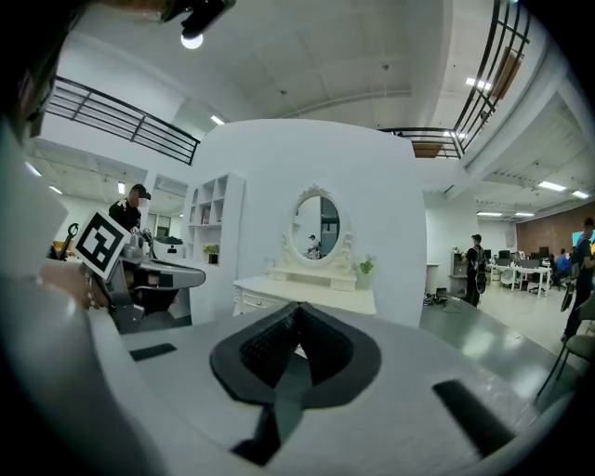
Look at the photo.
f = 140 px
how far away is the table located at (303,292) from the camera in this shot 0.86 m.
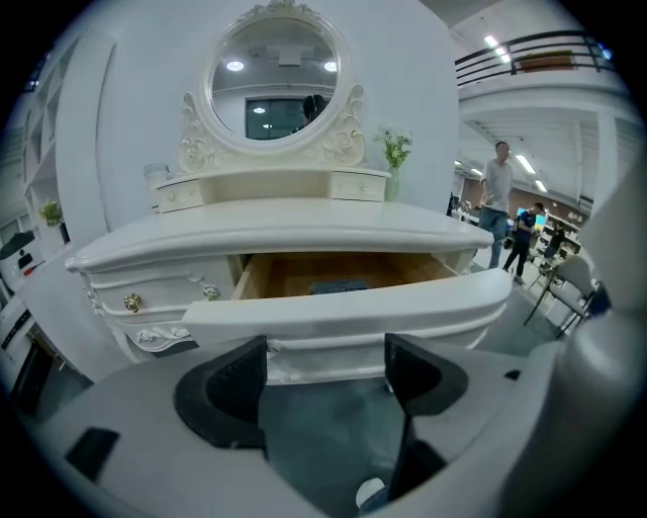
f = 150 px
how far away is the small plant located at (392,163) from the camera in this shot 0.44 m.
